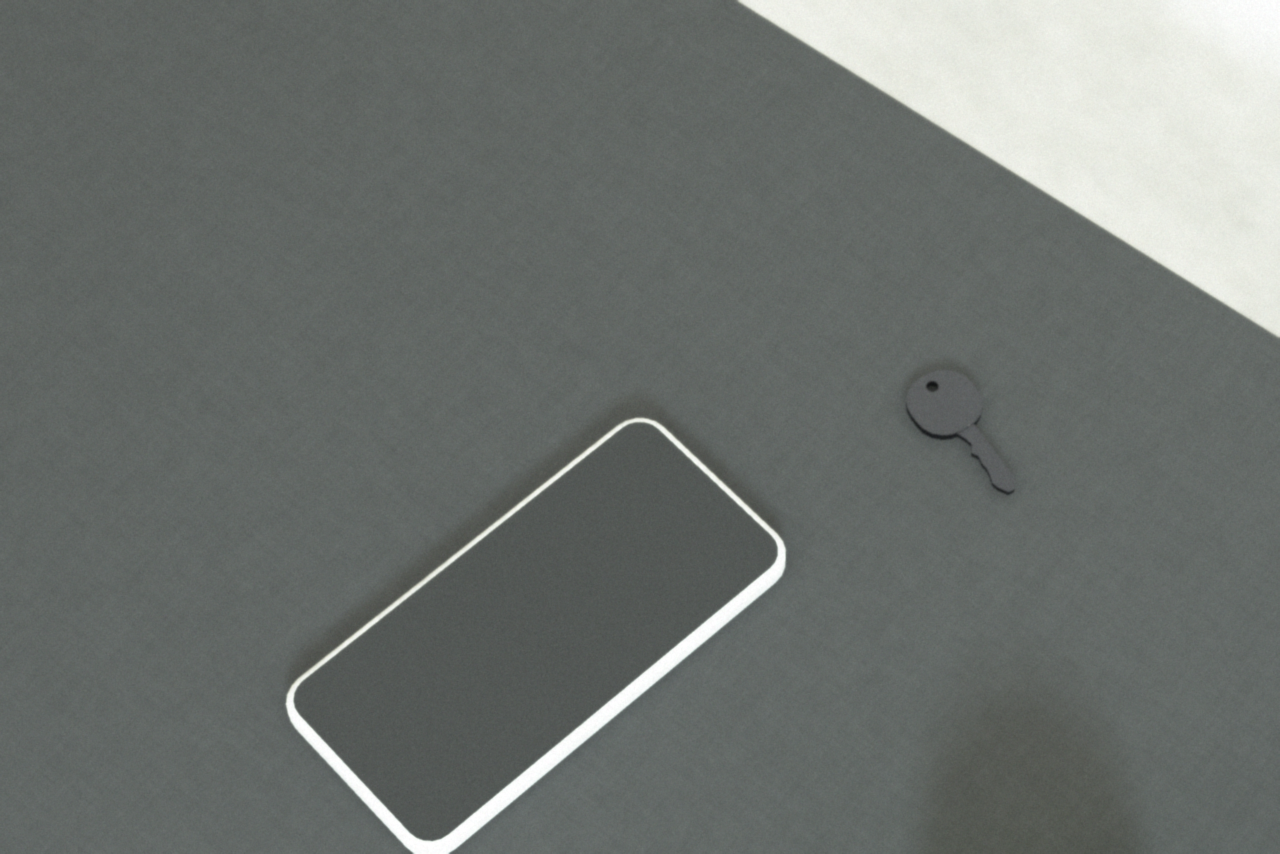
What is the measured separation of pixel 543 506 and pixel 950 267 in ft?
0.521

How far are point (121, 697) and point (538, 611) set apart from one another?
0.128m

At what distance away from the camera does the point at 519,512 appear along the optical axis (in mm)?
953

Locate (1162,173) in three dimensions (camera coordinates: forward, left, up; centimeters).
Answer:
(133.9, -22.6, 11.0)

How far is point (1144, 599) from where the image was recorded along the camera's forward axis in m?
0.941

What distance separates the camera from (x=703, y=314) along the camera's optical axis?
99.7 cm

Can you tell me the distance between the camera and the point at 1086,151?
1366 millimetres

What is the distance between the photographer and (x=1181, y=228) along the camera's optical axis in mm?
1359

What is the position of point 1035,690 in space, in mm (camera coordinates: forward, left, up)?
(927, -118, -79)

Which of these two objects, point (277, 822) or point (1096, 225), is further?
point (1096, 225)

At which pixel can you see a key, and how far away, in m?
(956, 419), 0.971 m

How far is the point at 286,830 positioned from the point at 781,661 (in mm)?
156

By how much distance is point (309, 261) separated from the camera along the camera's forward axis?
3.319 ft

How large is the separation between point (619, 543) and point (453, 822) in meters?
0.103

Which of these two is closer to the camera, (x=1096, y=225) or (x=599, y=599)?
(x=599, y=599)

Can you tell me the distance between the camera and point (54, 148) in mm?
1037

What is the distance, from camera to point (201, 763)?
923 mm
